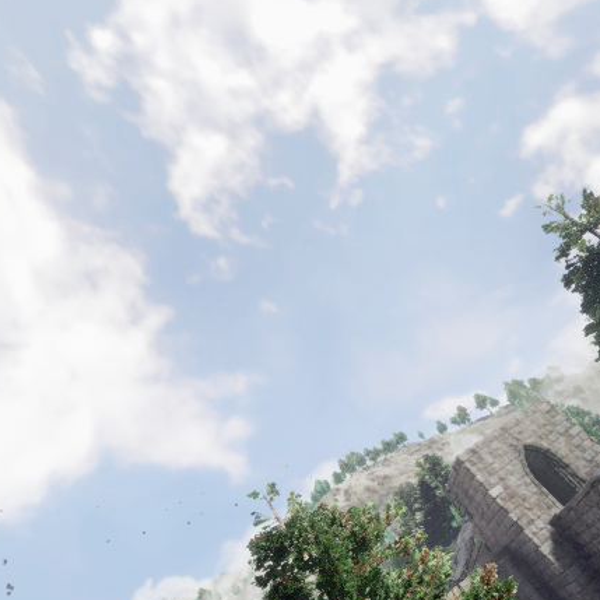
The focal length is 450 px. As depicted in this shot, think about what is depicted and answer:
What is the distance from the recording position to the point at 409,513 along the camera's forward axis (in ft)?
176

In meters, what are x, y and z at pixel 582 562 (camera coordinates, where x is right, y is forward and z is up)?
(11.68, 16.29, -10.86)

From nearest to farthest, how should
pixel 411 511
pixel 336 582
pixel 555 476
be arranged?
pixel 336 582
pixel 555 476
pixel 411 511

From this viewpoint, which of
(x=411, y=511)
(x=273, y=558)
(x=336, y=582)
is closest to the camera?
(x=336, y=582)

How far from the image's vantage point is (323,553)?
7895 millimetres

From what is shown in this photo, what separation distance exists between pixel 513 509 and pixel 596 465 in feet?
15.5

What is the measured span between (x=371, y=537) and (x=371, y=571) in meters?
1.02

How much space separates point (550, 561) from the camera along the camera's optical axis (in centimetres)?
1654

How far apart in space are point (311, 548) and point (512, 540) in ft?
52.4

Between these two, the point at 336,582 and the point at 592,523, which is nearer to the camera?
the point at 336,582

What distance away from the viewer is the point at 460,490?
70.5ft

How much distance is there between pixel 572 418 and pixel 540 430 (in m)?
38.3

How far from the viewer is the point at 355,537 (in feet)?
29.7

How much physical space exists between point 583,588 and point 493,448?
6.55m

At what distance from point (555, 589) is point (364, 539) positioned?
1466 centimetres

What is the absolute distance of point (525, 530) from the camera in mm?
17429

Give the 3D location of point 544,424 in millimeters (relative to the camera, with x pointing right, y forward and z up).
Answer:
(12292, 20722, -6280)

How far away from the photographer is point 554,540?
17022mm

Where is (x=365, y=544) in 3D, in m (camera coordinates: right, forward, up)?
(1.44, 8.96, -5.29)

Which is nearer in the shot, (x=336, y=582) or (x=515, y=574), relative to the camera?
(x=336, y=582)

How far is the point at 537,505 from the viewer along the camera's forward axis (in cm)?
1810

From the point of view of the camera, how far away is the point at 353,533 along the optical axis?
8816mm
